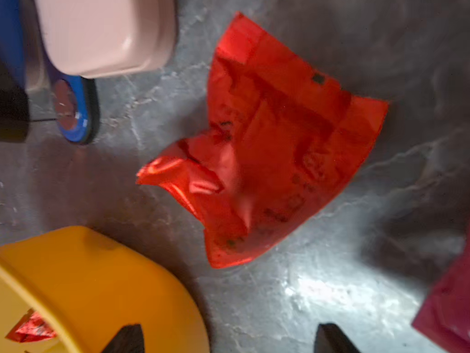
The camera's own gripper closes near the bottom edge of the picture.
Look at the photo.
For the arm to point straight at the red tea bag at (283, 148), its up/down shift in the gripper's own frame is 5.3 centimetres up.
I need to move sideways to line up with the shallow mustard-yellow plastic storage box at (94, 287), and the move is 6.1 centimetres to the left.
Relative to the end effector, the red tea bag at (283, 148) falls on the right.
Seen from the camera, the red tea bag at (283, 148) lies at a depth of 9.2 centimetres.
